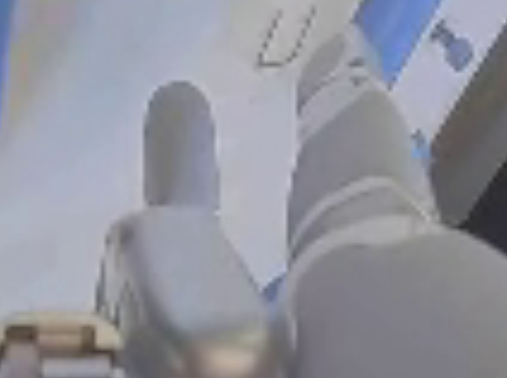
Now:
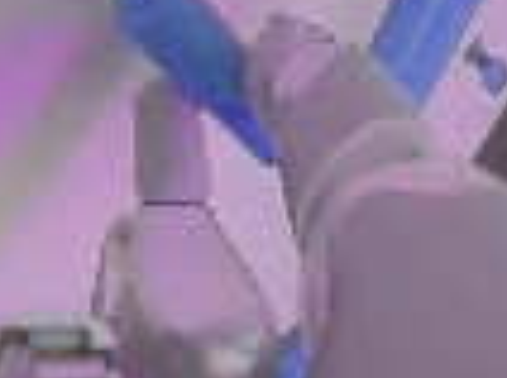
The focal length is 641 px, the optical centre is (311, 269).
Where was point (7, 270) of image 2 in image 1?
[38, 197]
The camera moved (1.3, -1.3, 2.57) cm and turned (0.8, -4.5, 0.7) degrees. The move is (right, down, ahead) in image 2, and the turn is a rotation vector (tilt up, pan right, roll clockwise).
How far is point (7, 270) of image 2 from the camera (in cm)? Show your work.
In image 1: (38, 197)
Lens distortion: too large to triangulate
Depth by eye ≈ 15.1 cm
